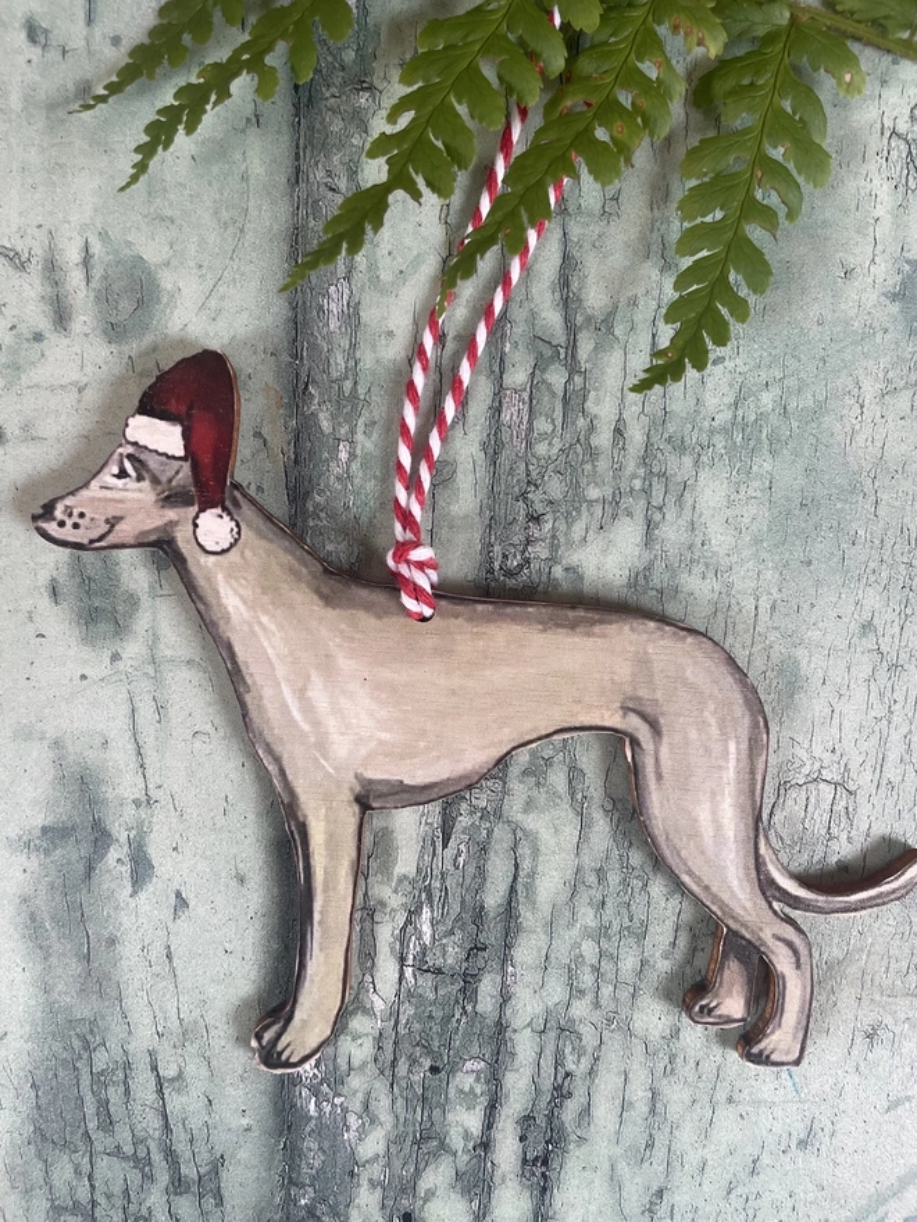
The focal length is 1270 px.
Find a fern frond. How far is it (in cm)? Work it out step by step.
Position in the image: (746, 182)
Endpoints: (663, 385), (807, 24)
Size in the image = sqrt((807 - 663)^2 + (385 - 24)^2) = 389 px
Real size: about 4.2 cm
Depth = focal length * real size / size in the image = 1270 * 4.2 / 389 = 13.7 cm
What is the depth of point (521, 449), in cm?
15.6
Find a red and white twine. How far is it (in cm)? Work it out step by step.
Position in the image: (407, 497)
Endpoints: (411, 618), (553, 14)
Size in the image = sqrt((553 - 411)^2 + (618 - 14)^2) = 620 px
Real size: about 7.3 cm
Depth = focal length * real size / size in the image = 1270 * 7.3 / 620 = 15.0 cm
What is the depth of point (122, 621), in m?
0.159
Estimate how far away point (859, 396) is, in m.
0.156
